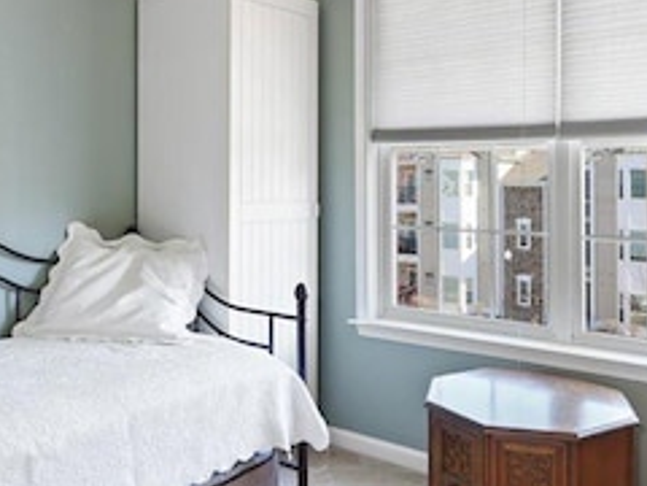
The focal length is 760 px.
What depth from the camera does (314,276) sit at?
3.55 metres

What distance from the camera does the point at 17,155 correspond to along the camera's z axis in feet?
9.56

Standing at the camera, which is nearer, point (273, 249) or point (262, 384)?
point (262, 384)

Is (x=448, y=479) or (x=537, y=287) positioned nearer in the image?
(x=448, y=479)

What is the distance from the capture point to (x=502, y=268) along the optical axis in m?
3.09

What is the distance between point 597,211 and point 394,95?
3.26ft

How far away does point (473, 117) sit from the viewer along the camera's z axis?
10.1ft

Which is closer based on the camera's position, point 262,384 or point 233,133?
point 262,384

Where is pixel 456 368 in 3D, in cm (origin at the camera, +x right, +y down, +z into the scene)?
(54, 50, 318)

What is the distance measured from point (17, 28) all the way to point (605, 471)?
258 cm

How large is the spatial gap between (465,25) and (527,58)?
1.03 ft

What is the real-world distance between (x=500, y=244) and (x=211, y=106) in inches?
51.4

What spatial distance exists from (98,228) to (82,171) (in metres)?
0.26

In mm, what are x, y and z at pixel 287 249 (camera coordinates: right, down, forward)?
(-166, 19, 3385)

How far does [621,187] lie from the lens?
2766 mm

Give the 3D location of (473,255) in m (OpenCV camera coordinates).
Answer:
(0.62, 0.04, 3.18)

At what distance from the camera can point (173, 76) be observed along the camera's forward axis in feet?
10.6

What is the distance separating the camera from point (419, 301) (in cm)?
335

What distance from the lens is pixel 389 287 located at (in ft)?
11.2

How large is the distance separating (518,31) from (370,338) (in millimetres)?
1454

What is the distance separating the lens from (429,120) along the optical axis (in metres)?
3.20
